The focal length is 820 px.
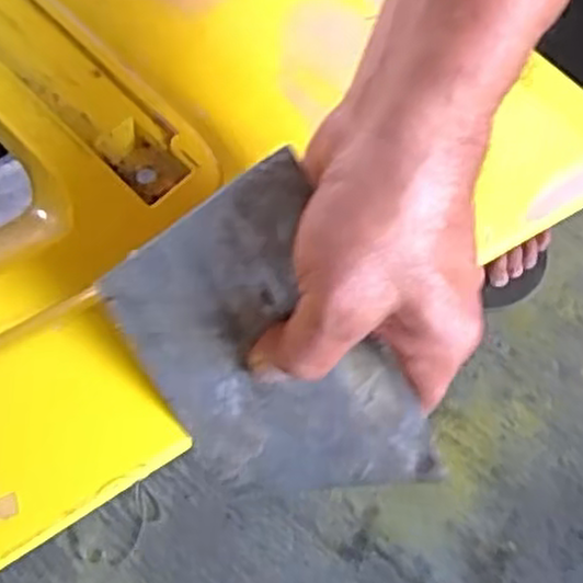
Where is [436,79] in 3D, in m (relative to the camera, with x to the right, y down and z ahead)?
(0.047, -0.068, 0.262)

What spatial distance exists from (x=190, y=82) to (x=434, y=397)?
0.649ft

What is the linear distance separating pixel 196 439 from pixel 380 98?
16.6 cm

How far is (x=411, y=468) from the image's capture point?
12.98 inches

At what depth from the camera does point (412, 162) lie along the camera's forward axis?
0.869 ft

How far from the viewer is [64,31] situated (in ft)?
1.352

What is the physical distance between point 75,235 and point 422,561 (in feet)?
1.919

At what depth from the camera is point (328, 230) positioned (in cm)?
27.3

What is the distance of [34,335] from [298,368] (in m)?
0.129

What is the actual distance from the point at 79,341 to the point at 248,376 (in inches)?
3.11

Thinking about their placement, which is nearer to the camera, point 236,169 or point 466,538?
point 236,169

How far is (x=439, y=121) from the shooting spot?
0.264 metres

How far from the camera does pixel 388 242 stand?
0.267 metres

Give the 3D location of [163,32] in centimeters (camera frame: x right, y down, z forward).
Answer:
(-6.3, -12.8, 41.0)

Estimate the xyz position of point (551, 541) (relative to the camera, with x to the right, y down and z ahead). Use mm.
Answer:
(260, 250, 800)

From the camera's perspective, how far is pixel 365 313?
0.278 metres

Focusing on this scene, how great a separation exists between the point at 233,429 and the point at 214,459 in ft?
0.064

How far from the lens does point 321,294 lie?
10.77 inches

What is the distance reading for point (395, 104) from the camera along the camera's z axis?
269 mm
